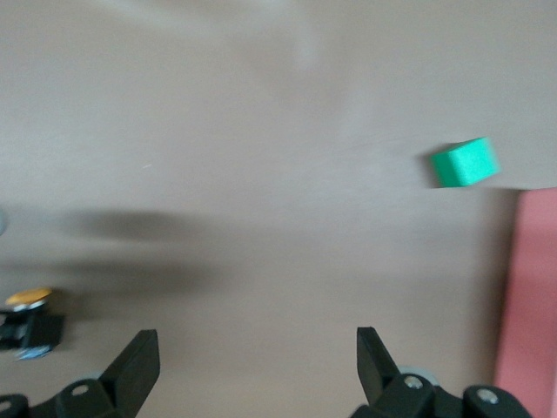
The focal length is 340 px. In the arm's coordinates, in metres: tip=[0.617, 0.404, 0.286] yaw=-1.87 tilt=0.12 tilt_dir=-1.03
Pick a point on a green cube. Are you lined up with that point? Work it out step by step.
Green cube: pixel (468, 161)
Going straight down, the gripper lands at: (253, 249)
Gap right in the image ≈ 0.267 m
Gap up in the image ≈ 0.111 m
Image right, in the arm's axes = (cos(yaw), sin(yaw)) = (cos(-1.87), sin(-1.87)) = (-0.295, -0.956)
Image up, in the arm's axes = (-sin(yaw), cos(yaw)) = (0.956, -0.295)
Move = gap right × image right + gap up × image up = 0.267 × (-0.295, -0.956) + 0.111 × (0.956, -0.295) = (0.027, -0.288) m
New position = tip + move = (0.617, 0.404) + (0.027, -0.288) = (0.644, 0.116) m
Distance to move = √(0.027² + (-0.288)²) = 0.289 m
Lined up (within 0.02 m)? 0.289 ≥ 0.02, so no
